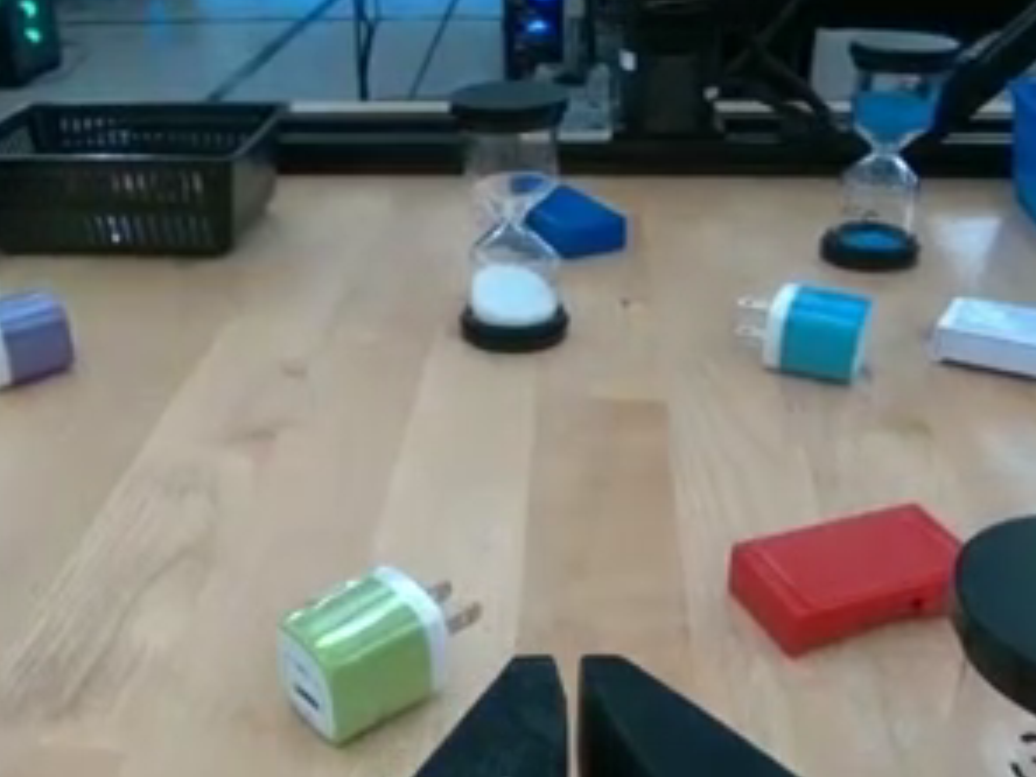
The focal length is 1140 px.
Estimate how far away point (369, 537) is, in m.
0.356
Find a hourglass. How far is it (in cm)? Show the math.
Position in the image: (908, 61)
Opposite edges: (873, 272), (906, 33)
Apparent size = √((906 − 873)² + (272 − 33)²) = 241 px
Real size ≈ 10.4 cm
Distance = focal length × real size / apparent size = 1140 × 10.4 / 241 = 49.2 cm
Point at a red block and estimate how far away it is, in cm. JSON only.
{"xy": [838, 575], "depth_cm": 30.6}
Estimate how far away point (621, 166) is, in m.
0.660
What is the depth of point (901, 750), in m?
0.272
